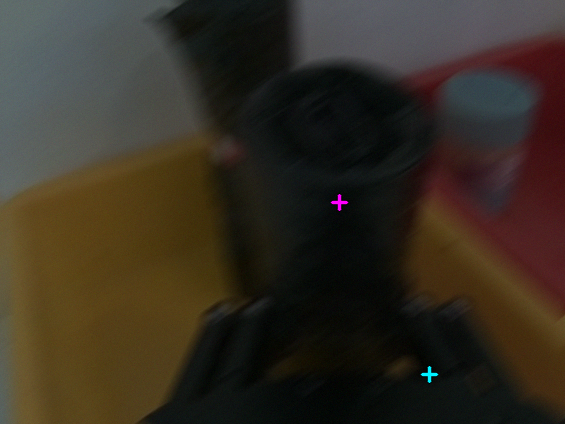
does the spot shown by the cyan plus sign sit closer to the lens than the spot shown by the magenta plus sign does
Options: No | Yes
No
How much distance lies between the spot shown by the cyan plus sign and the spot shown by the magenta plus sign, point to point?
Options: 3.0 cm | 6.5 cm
6.5 cm
